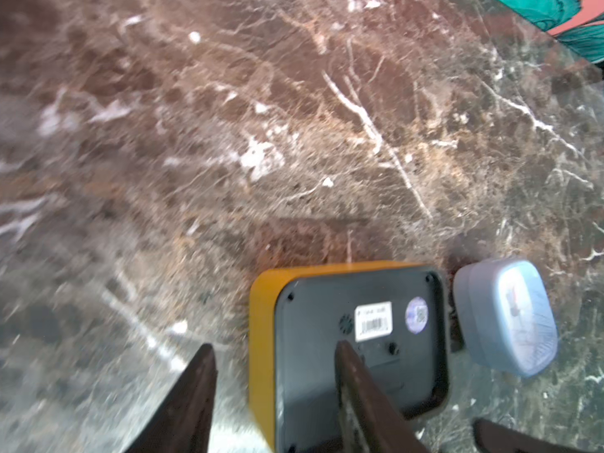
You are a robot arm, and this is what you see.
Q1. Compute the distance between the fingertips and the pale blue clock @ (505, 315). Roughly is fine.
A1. around 10 inches

